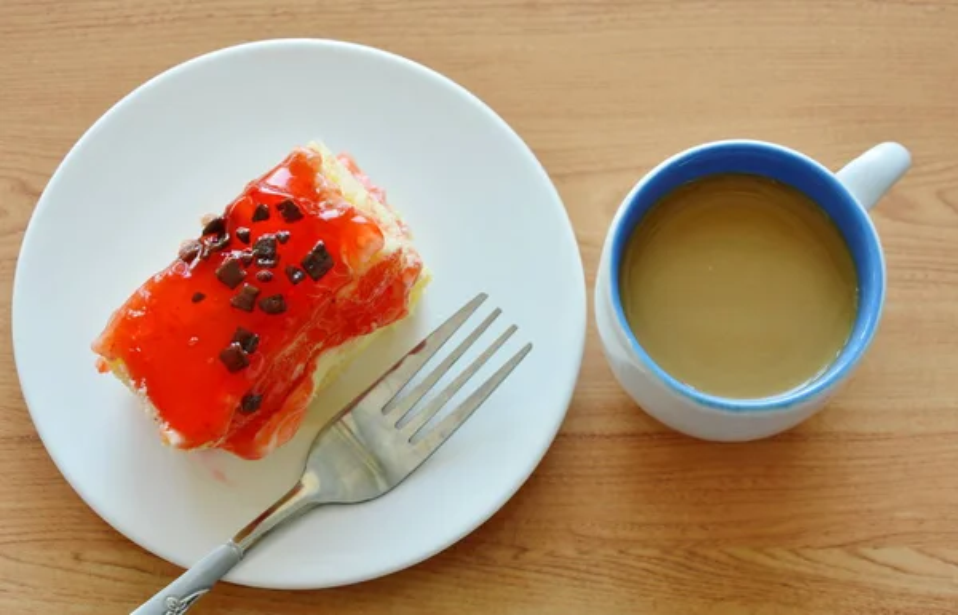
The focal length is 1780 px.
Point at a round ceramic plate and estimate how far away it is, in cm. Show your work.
Location: (200, 174)
Edges: (18, 347), (574, 246)
Size in the image = sqrt((574 - 18)**2 + (347 - 246)**2) = 565 px
True size ~ 18.2 cm
Depth = focal length * true size / size in the image = 1780 * 18.2 / 565 = 57.3 cm
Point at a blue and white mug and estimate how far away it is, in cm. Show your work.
Location: (848, 221)
Edges: (647, 409), (883, 144)
Size in the image = sqrt((883 - 647)**2 + (409 - 144)**2) = 355 px
True size ~ 10.7 cm
Depth = focal length * true size / size in the image = 1780 * 10.7 / 355 = 53.7 cm
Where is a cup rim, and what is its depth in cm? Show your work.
Location: (859, 325)
Edges: (633, 187), (853, 366)
Size in the image = sqrt((853 - 633)**2 + (366 - 187)**2) = 284 px
True size ~ 8.3 cm
Depth = focal length * true size / size in the image = 1780 * 8.3 / 284 = 52.0 cm
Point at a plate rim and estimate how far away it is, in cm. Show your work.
Location: (331, 47)
Edges: (39, 200), (570, 406)
Size in the image = sqrt((570 - 39)**2 + (406 - 200)**2) = 570 px
True size ~ 18.3 cm
Depth = focal length * true size / size in the image = 1780 * 18.3 / 570 = 57.1 cm
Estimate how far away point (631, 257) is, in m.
0.546
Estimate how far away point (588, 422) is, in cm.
58.5
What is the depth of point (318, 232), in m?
0.534
